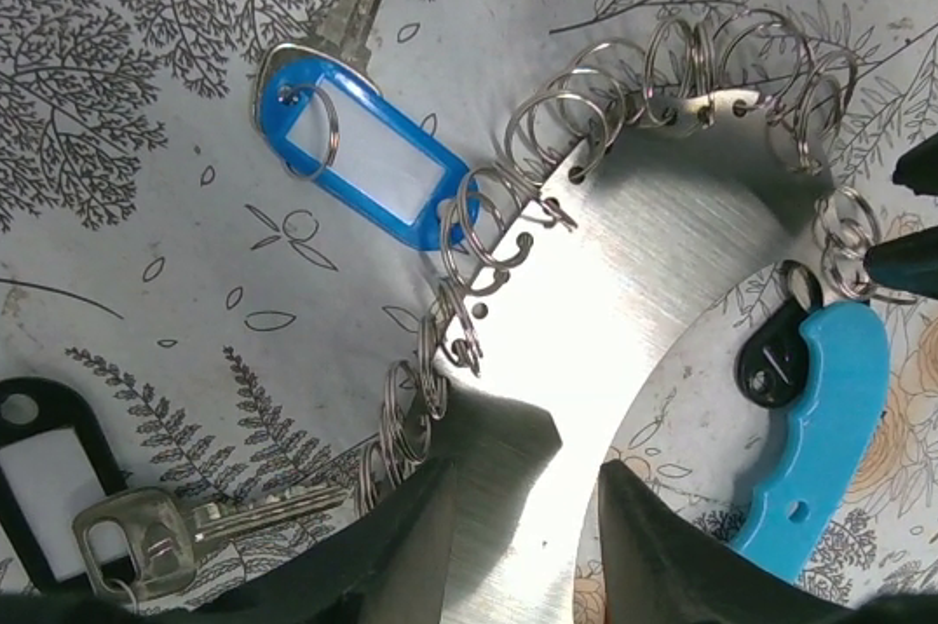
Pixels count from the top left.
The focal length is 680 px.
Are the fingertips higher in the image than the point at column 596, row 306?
No.
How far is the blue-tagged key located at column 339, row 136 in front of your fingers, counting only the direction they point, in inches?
2 inches.
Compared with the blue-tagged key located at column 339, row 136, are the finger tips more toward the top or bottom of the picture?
Bottom.
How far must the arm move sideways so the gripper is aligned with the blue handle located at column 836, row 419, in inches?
3 inches to the right.
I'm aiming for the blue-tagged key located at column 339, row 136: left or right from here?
Left.
